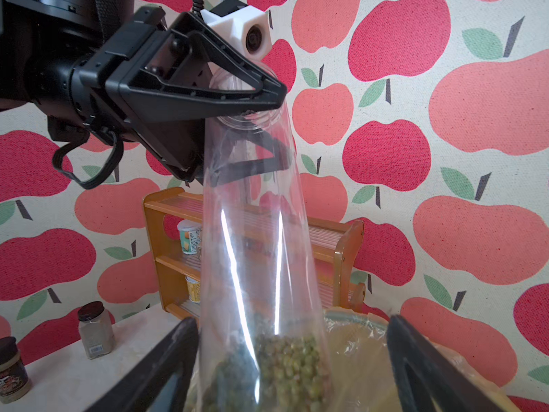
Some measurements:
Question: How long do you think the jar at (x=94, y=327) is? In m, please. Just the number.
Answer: 0.113

